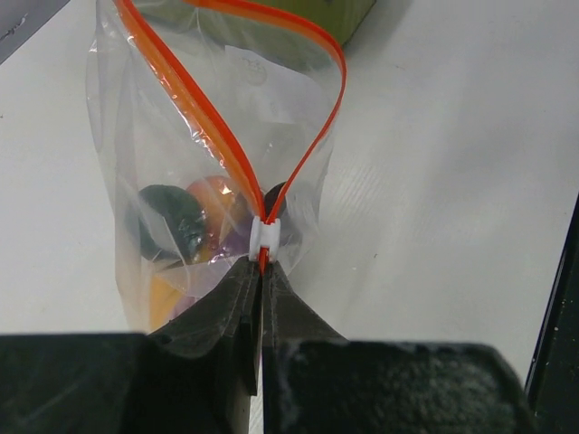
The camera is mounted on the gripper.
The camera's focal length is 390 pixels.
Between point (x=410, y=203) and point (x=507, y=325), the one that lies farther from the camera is point (x=410, y=203).
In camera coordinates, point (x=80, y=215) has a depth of 403 millimeters.
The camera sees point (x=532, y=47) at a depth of 470 millimeters.
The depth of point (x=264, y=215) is 146 millimeters.
